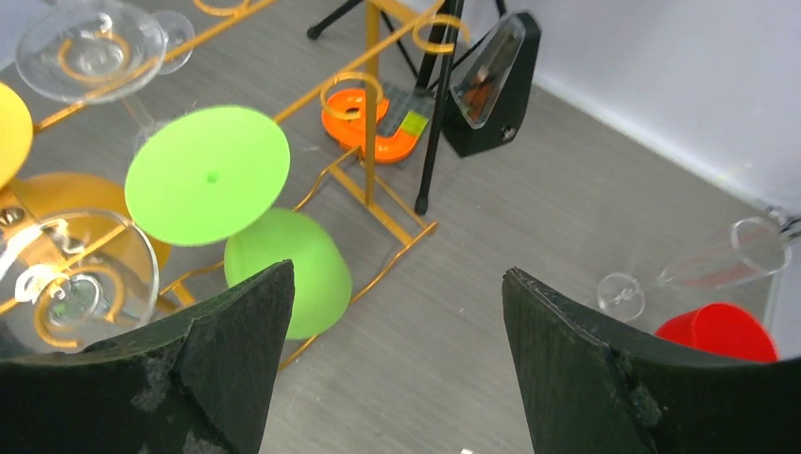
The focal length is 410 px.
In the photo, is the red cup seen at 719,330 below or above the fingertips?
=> The red cup seen at 719,330 appears below the fingertips in the photo.
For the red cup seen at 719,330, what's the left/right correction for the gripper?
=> Estimate: 32cm to the right.
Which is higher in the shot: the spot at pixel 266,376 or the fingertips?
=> In the shot, the fingertips appear higher than the spot at pixel 266,376.
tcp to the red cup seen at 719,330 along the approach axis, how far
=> Approx. 10cm.
